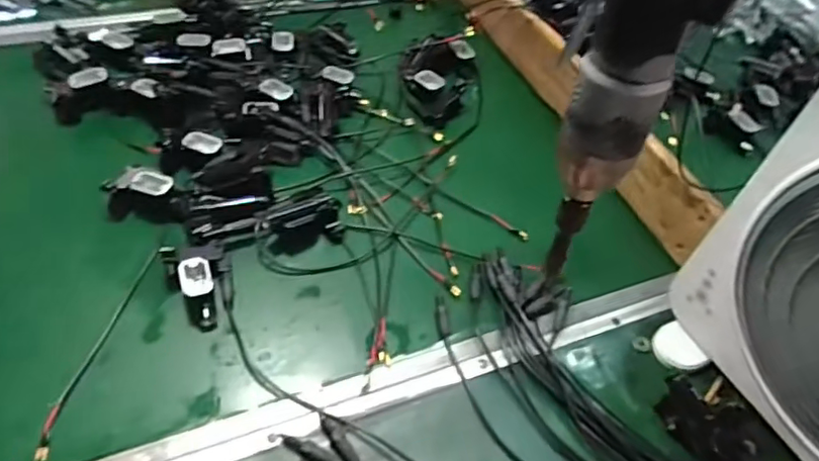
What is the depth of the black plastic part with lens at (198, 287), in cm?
56.9
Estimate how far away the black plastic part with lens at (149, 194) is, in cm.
62.8
